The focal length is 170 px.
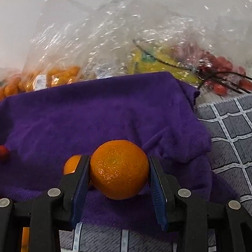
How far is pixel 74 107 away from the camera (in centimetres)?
28.2

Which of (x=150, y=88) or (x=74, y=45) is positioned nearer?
(x=150, y=88)

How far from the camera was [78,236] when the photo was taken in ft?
0.414

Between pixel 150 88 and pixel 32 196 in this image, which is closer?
pixel 32 196

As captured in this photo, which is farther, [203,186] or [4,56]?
[4,56]

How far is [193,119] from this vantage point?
16.4 centimetres

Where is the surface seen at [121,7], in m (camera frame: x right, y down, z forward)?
(-0.008, -0.245, 0.298)

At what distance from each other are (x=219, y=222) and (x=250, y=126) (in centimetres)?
16.9

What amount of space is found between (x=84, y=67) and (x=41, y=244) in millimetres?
322

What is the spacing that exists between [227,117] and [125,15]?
25.0cm

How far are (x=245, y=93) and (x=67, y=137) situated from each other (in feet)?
0.930

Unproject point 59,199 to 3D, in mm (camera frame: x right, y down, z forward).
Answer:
(-31, 36, 73)

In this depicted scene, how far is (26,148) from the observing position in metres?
0.220

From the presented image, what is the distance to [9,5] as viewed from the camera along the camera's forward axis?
0.991 feet

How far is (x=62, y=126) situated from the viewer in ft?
0.810

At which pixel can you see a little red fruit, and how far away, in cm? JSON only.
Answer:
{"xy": [1, 153], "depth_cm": 19.5}

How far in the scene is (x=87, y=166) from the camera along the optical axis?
105mm

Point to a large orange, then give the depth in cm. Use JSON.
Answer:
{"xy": [119, 168], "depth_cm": 10.1}

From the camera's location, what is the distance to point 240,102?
21.0 centimetres
